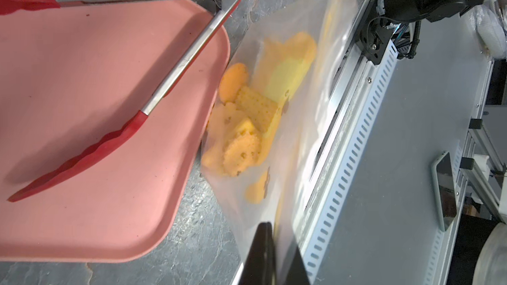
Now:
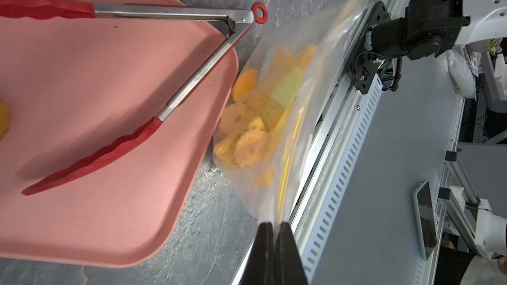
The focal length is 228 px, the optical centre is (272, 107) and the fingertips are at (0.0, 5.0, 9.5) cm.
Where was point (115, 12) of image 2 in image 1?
out of view
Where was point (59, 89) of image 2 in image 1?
[35, 89]
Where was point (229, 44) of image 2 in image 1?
[216, 23]
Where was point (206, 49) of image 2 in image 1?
[192, 30]
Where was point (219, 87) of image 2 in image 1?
[210, 71]
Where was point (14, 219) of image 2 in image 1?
[9, 224]
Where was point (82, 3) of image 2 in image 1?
out of view
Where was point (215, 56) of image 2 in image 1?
[201, 39]
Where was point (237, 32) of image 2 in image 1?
[224, 8]
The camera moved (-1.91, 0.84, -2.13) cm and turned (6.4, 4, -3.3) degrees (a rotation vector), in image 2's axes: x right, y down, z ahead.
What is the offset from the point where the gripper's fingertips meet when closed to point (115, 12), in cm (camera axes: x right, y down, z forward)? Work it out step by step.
Match in image 1: out of view, so can't triangulate
Depth ≈ 17.9 cm
Right of the camera ≈ -12.4 cm
Down from the camera ≈ -7.0 cm
From the fingertips = (right, down, depth) − fingertips = (-12.4, -7.0, 17.9) − (0.0, 5.0, 9.5) = (-12.4, -12.0, 8.4) cm
Between the fingers? no
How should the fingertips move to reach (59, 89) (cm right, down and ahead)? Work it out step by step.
Match in image 1: (35, 89)
Lens distortion: small
With the camera's turn undone = (35, 89) rotated by (-6.4, -4, 3.3) degrees = (2, 99)
Shift in x = 2 − 59 = -57 px
Pixels from centre = 2 − 272 = -270 px
Depth = (focal length × move right − pixels from centre × move ahead) / shift = (228 × (-1.91) − (-270) × (-2.13)) / (-57) = (-435.48 − 575.1) / (-57) = -1010.58 / (-57) = 17.7 cm
Right of the camera = (x − centre x) × depth / focal length = (59 − 272) × 17.7 / 228 = -16.5 cm
Down from the camera = (y − centre y) × depth / focal length = (89 − 107) × 17.7 / 228 = -1.4 cm
From the fingertips = (right, down, depth) − fingertips = (-16.5, -1.4, 17.7) − (0.0, 5.0, 9.5) = (-16.5, -6.4, 8.2) cm
Between the fingers? no
